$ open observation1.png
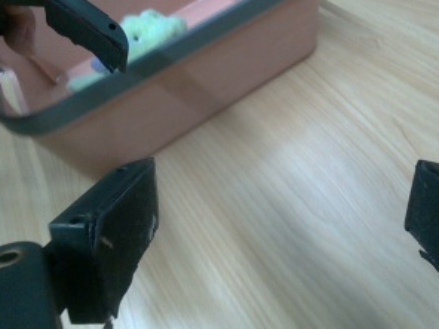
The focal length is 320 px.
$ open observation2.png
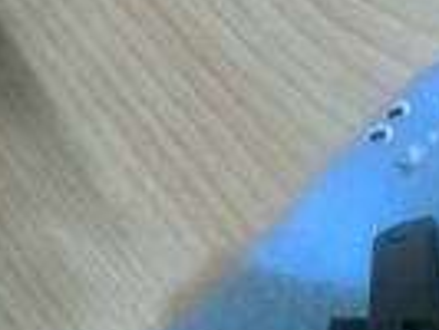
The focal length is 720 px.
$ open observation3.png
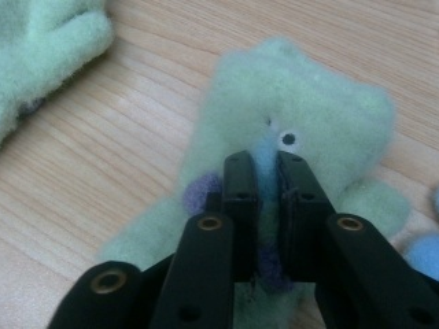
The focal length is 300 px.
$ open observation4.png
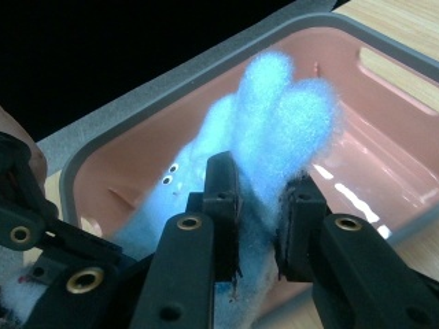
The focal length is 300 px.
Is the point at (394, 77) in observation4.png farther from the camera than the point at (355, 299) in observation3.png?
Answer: Yes
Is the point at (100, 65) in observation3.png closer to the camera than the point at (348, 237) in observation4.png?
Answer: No
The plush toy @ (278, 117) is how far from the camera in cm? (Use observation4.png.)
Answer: Around 9.0 cm
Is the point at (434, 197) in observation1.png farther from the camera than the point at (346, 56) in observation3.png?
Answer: No
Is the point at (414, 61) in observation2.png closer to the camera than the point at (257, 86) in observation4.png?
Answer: No
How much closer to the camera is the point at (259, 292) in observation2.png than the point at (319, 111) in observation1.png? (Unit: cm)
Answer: 15.1 cm
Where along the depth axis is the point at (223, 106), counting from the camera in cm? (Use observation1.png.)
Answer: Around 27.9 cm
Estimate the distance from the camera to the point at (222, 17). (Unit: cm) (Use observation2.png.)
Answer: Around 18.4 cm
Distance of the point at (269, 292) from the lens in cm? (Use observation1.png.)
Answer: Around 19.4 cm
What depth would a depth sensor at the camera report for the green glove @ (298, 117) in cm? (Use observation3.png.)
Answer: Around 9.3 cm
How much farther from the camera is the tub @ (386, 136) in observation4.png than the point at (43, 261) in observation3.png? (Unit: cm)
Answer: 15.1 cm
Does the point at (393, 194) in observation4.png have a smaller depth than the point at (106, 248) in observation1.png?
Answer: No
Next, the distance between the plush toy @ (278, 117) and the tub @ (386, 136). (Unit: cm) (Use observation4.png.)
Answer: Around 21.4 cm
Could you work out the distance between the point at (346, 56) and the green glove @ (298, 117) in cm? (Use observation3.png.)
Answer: Around 7.5 cm
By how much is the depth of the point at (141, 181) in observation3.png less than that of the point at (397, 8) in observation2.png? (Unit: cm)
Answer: 4.5 cm
